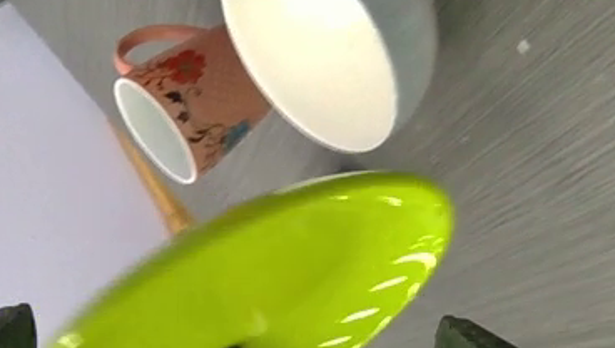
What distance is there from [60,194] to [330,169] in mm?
503

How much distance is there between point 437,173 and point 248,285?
0.862ft

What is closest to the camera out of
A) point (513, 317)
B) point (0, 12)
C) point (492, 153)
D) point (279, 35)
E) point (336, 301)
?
point (336, 301)

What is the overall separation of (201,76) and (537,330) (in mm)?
270

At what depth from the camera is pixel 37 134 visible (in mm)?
939

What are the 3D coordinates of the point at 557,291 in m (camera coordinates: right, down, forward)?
(0.146, 0.070, 0.435)

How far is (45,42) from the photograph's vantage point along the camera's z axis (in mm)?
893

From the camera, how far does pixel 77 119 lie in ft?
3.154

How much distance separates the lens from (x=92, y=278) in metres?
0.899

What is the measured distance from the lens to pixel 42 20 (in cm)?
85.9

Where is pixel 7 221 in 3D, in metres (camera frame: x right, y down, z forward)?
(-0.383, 0.060, 0.890)

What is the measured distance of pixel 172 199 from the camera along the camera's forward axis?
3.044 ft

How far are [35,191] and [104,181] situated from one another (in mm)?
89

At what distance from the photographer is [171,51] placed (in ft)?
1.521

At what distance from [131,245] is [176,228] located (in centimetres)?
6.5

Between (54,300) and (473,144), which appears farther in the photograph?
(54,300)

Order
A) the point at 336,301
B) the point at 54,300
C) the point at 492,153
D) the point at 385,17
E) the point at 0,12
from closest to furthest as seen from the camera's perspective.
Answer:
the point at 336,301 → the point at 385,17 → the point at 492,153 → the point at 54,300 → the point at 0,12

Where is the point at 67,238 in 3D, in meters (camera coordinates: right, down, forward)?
(-0.310, 0.083, 0.906)

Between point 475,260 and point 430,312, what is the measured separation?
0.336 ft

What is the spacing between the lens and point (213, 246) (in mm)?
185

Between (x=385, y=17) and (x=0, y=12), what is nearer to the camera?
(x=385, y=17)

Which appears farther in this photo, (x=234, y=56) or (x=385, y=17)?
(x=234, y=56)

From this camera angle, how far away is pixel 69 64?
0.879 m
